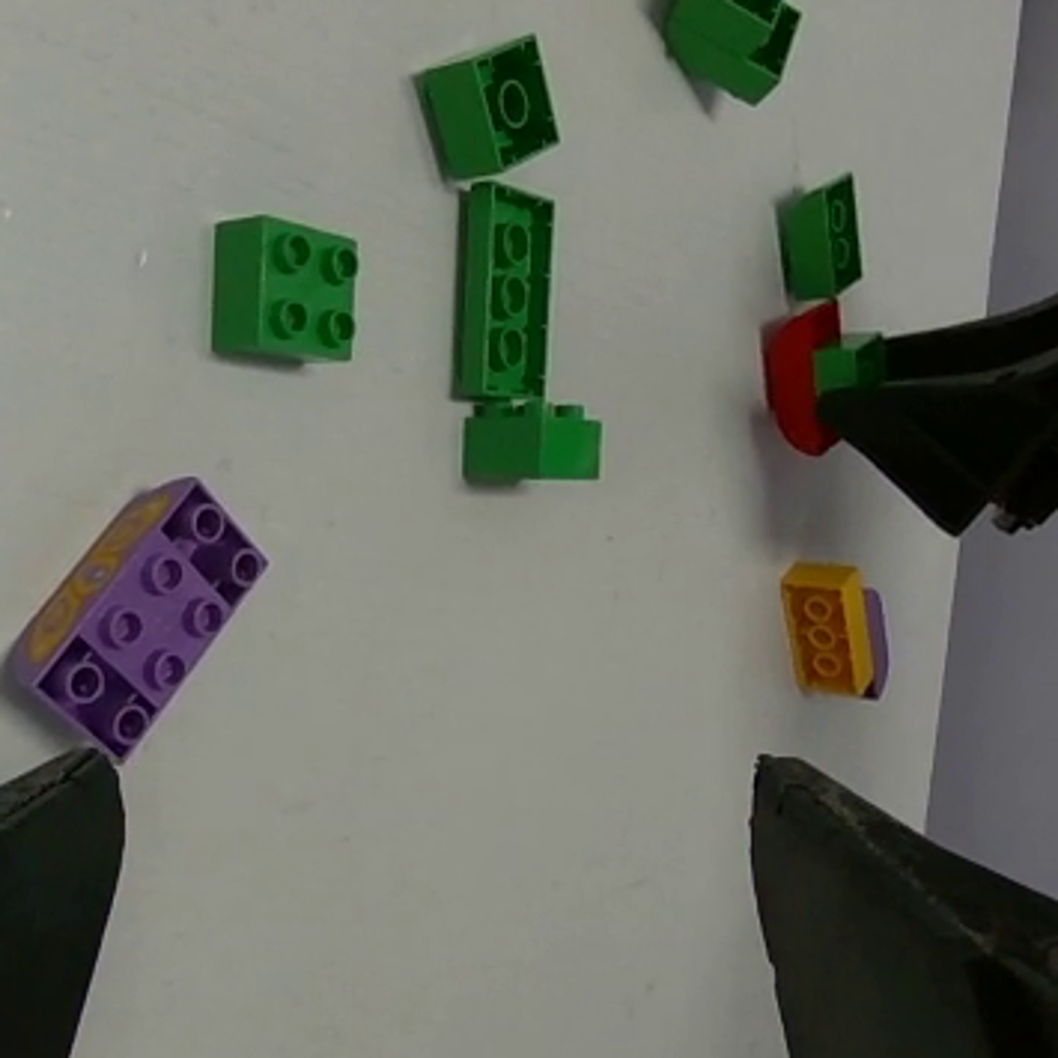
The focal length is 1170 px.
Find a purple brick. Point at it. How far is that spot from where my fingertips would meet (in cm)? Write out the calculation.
Where the fingertips would meet: pixel (430, 781), depth ~ 14.9 cm
Purple brick: pixel (144, 615), depth ~ 27.0 cm
Forward = object depth - fingertip depth = 27.0 - 14.9 = 12.1 cm
Right of the fingertips ~ -7.0 cm
Down from the fingertips ~ -2.4 cm
Distance = sqrt(forward**2 + right**2 + down**2) = sqrt(12.1**2 + (-7.0)**2 + (-2.4)**2) = 14.2 cm
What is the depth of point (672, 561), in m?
0.480
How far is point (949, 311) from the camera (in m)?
0.682
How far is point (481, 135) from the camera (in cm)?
33.5
